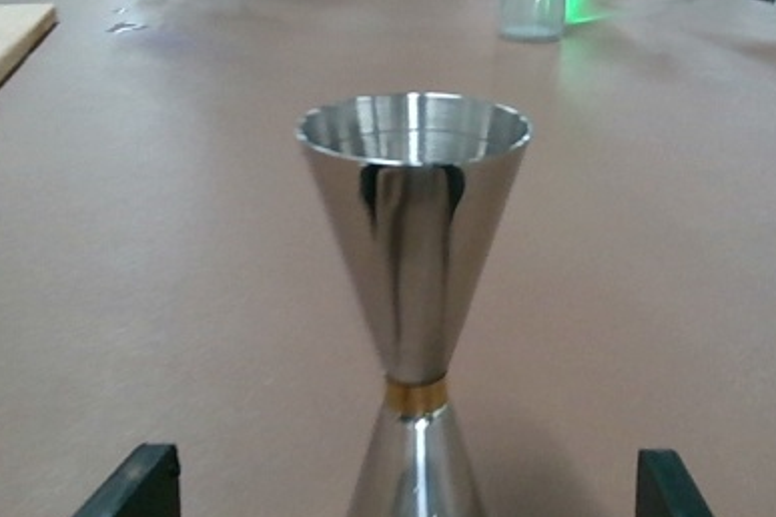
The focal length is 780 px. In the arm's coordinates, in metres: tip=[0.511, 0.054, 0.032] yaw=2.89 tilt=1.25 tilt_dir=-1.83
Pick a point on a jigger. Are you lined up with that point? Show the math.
Jigger: pixel (414, 341)
Going straight down, the gripper lands at: (411, 462)
Offset right in the image ~ 0.000 m
Offset up in the image ~ 0.016 m
Image right, in the arm's axes = (cos(yaw), sin(yaw)) = (cos(2.89), sin(2.89)) = (-0.969, 0.249)
Image up, in the arm's axes = (-sin(yaw), cos(yaw)) = (-0.249, -0.969)
Move = offset right * image right + offset up * image up = 0.000 * (-0.969, 0.249) + 0.016 * (-0.249, -0.969) = (-0.004, -0.016) m
New position = tip + move = (0.511, 0.054) + (-0.004, -0.016) = (0.507, 0.038) m
Length of the move = sqrt((-0.004)**2 + (-0.016)**2) = 0.016 m
Lined up (within 0.02 m)? 0.016 < 0.02, so yes
